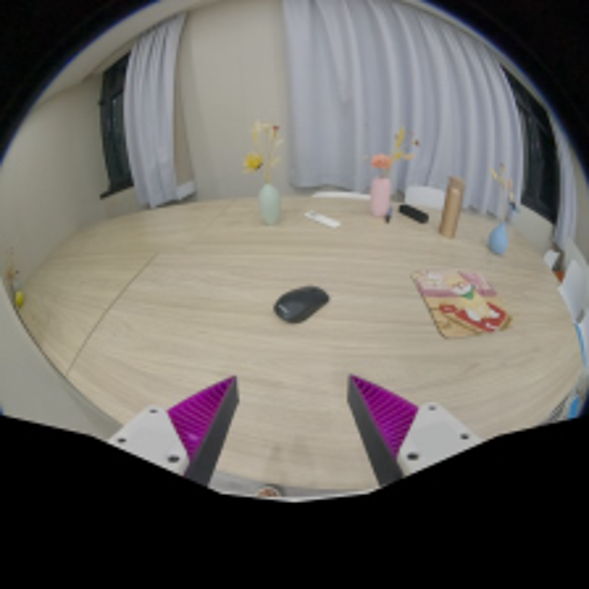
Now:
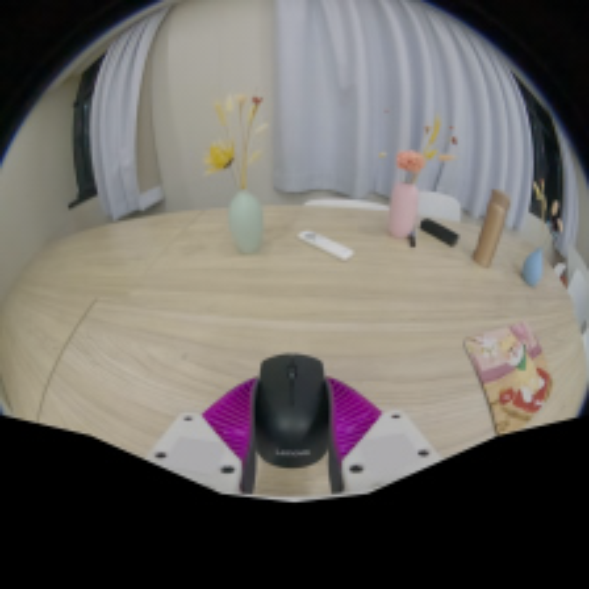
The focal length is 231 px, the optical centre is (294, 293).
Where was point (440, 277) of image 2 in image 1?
[403, 240]
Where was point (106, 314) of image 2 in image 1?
[168, 260]
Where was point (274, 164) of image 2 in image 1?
[290, 164]
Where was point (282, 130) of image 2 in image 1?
[295, 137]
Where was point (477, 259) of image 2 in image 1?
[442, 231]
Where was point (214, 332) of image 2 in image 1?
[250, 262]
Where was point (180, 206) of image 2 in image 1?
[210, 198]
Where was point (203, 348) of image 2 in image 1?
[243, 269]
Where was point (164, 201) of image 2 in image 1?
[196, 192]
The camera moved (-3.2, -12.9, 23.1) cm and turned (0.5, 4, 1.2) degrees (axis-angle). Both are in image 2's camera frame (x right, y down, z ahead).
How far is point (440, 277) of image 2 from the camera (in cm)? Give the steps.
In image 1: (403, 240)
Lens distortion: too large to triangulate
Estimated depth ~ 42.5 cm
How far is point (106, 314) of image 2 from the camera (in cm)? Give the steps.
In image 1: (168, 260)
Lens distortion: too large to triangulate
Estimated depth ~ 35.0 cm
